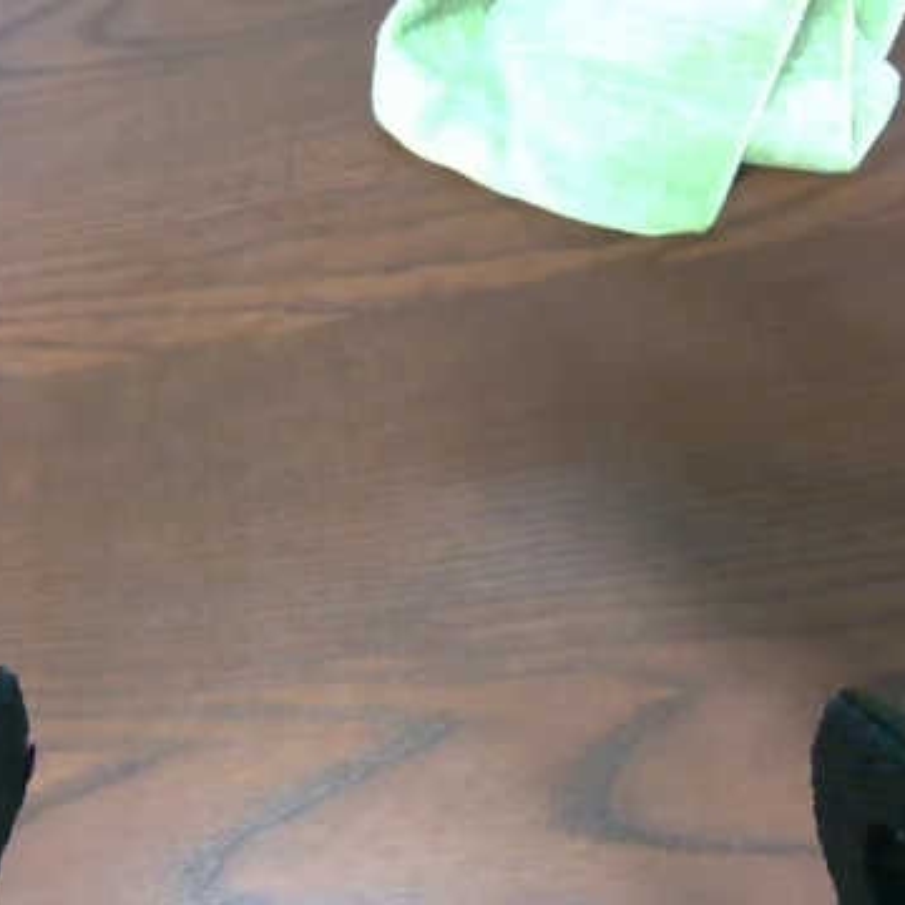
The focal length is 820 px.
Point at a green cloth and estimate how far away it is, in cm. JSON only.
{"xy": [602, 104], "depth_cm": 36.1}
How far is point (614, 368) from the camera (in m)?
0.33
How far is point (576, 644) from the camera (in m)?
0.29
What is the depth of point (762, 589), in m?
0.29
